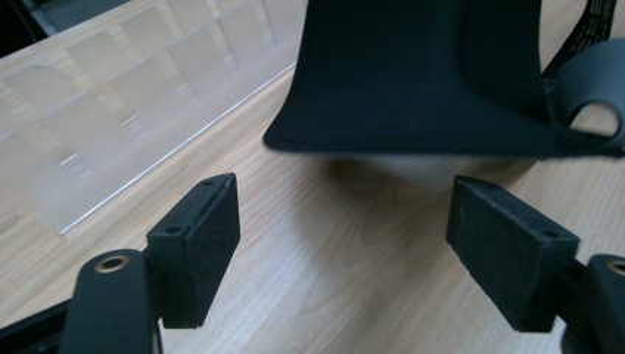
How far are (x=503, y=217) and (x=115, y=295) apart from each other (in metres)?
0.09

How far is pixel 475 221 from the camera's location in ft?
0.30

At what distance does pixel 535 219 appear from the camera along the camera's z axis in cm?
7.6

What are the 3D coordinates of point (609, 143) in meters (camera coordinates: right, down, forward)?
(0.140, -0.016, 0.150)

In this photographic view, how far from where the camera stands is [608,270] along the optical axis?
0.06 metres

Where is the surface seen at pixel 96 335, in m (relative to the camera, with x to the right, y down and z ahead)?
(-0.033, 0.024, 0.049)

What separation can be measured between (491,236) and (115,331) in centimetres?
8.5

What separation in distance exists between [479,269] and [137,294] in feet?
0.28

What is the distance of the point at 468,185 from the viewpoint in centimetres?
9.5

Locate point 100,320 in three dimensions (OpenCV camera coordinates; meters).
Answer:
(-0.034, 0.023, 0.051)

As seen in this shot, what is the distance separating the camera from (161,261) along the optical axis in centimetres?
6.9

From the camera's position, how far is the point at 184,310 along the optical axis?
2.89 inches

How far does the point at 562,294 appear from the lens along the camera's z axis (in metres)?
0.07

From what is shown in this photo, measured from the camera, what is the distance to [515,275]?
76 mm

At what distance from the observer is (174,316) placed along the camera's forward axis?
74mm
